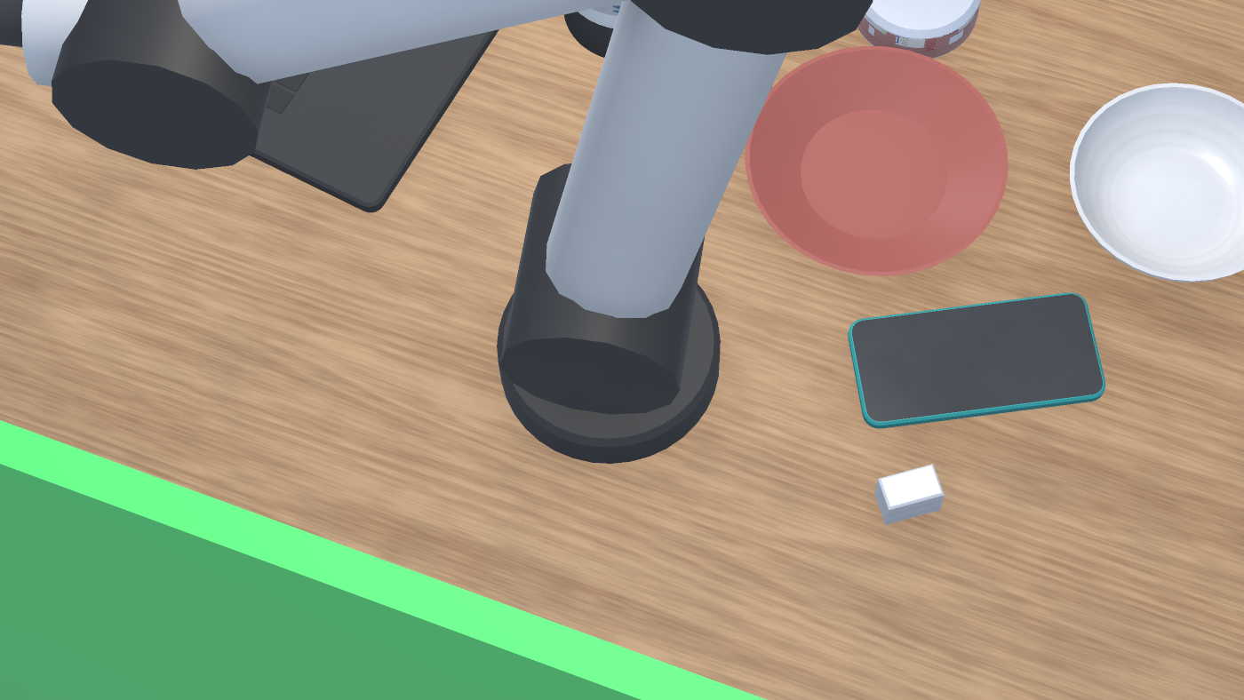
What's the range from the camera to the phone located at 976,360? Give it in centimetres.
148
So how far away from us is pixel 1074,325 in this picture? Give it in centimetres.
148
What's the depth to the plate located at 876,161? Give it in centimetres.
154
